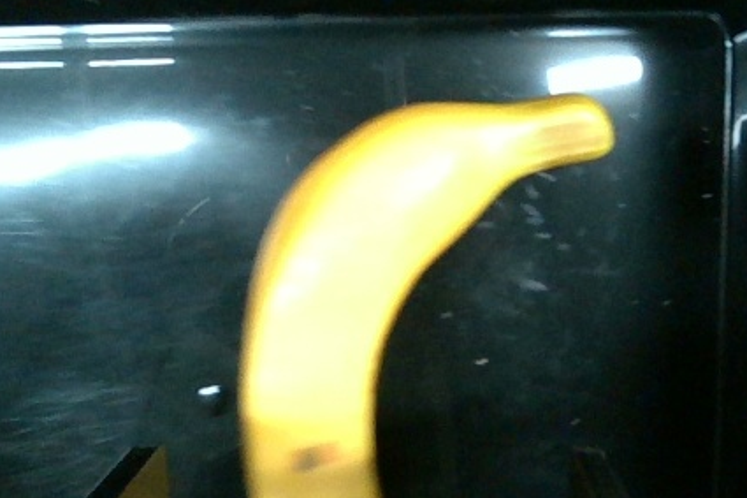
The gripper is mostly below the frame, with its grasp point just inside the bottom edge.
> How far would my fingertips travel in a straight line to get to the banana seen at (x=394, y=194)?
The separation between the fingertips and the banana seen at (x=394, y=194) measures 7.1 cm.
